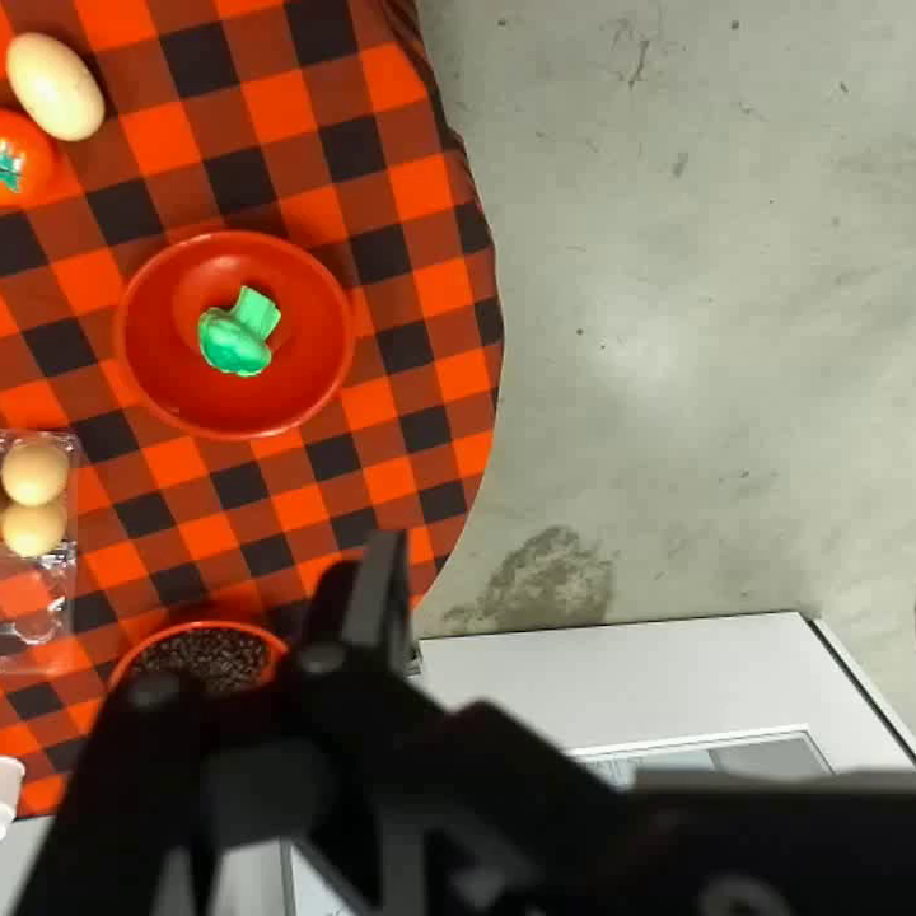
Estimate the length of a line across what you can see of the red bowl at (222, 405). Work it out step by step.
True size ~ 16.0 cm
Opposite edges: (115, 335), (351, 335)
Size in pixels = 351 - 115 = 236 px
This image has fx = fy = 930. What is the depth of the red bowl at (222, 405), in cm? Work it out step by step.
Distance from the camera = focal length * true size / size in pixels = 930 * 16.0 / 236 = 63.1 cm
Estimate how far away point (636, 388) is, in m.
1.465
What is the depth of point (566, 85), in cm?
118.3
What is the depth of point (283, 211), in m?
0.657
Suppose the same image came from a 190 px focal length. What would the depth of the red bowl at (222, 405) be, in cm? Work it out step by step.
Distance from the camera = focal length * true size / size in pixels = 190 * 16.0 / 236 = 12.9 cm
